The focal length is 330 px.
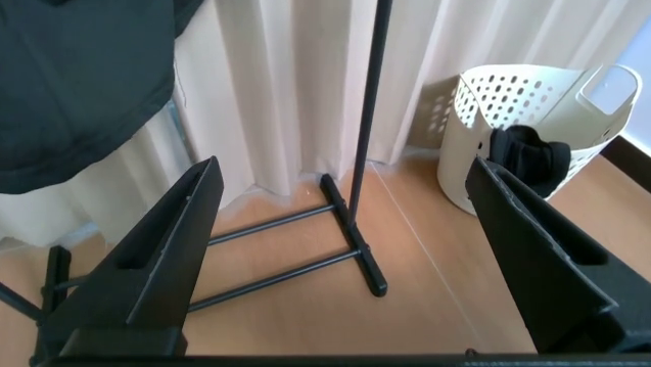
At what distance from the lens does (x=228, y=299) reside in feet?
2.689

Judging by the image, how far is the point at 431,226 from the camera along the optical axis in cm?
99.4

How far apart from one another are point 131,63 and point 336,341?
0.698 meters

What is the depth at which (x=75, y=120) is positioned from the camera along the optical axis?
0.248 metres

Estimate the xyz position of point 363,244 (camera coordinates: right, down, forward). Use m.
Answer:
(0.103, 0.167, 0.908)

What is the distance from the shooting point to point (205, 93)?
71.0 centimetres

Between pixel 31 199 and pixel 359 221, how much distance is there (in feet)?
2.724

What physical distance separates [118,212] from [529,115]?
1231mm

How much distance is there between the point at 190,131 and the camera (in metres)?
0.728

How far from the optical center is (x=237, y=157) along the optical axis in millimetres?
904

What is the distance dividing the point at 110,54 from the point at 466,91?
804 mm

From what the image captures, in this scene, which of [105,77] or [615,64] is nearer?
[105,77]

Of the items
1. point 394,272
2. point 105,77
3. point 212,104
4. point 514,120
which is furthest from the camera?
point 514,120

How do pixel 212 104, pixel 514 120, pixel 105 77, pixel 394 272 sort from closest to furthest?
pixel 105 77 → pixel 212 104 → pixel 394 272 → pixel 514 120

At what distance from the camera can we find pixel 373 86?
1.988 ft

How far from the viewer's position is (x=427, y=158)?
1.190 meters

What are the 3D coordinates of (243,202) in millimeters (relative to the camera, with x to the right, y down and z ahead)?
(-253, 60, 1031)

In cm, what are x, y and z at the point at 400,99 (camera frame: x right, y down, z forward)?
(20.7, -23.3, 92.7)

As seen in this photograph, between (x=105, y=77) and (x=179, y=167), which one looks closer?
(x=105, y=77)

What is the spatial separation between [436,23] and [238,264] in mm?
775

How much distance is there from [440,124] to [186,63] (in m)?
0.787

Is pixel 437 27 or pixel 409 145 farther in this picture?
pixel 409 145

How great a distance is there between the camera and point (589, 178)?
1.143 m
